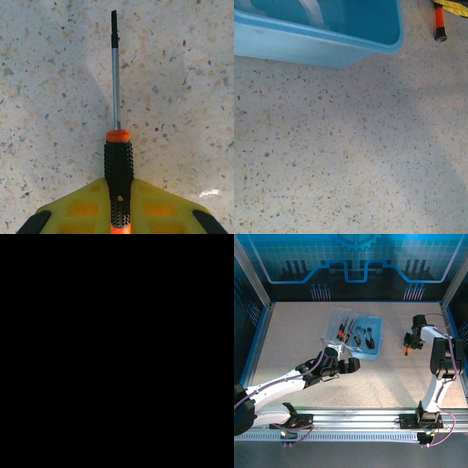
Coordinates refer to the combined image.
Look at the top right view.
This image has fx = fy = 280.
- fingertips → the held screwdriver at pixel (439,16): 14.4 inches.
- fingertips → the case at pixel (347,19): 9.2 inches.
